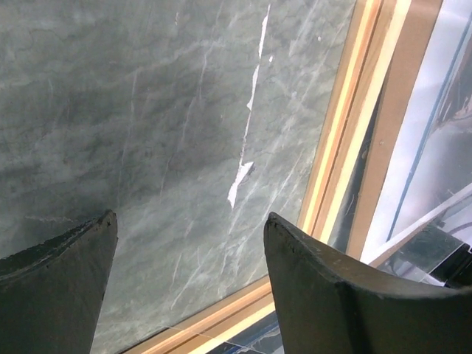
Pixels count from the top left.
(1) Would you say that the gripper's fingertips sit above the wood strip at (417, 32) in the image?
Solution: No.
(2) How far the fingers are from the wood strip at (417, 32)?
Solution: 20.9 cm.
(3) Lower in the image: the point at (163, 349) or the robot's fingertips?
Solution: The point at (163, 349).
